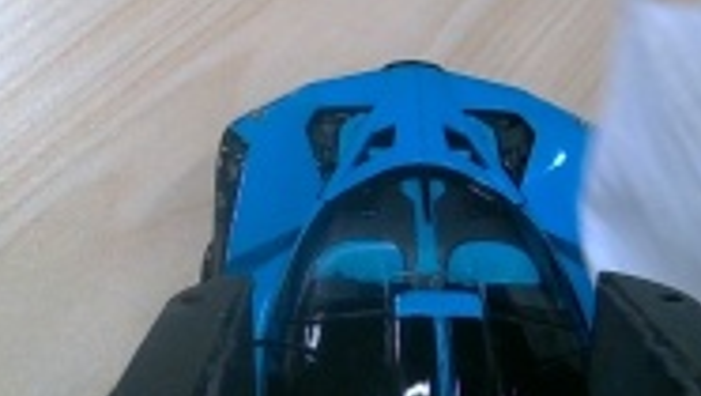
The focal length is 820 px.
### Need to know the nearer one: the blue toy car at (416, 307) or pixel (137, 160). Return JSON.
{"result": "blue toy car at (416, 307)"}

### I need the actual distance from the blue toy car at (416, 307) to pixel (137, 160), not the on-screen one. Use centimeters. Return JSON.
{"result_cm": 8.7}

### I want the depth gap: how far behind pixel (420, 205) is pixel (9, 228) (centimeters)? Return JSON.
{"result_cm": 3.5}

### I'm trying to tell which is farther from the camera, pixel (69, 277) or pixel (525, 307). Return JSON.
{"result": "pixel (69, 277)"}

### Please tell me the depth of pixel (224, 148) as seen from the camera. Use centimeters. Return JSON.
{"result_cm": 12.4}

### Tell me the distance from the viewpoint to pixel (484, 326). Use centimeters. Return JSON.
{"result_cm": 9.3}

